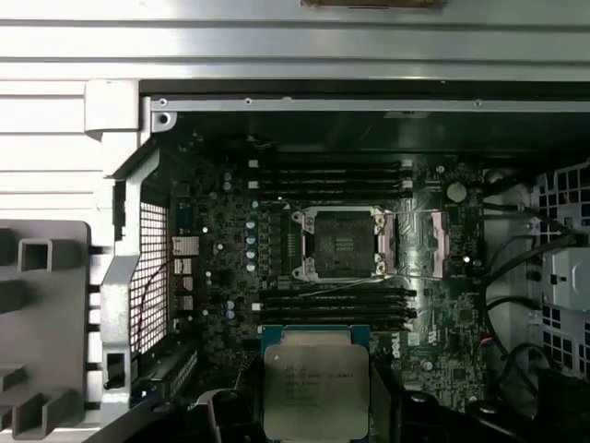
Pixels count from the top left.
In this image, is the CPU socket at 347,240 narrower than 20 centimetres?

yep

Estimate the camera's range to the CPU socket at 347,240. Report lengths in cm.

36.3 centimetres

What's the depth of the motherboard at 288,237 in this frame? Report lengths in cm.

36.3 centimetres

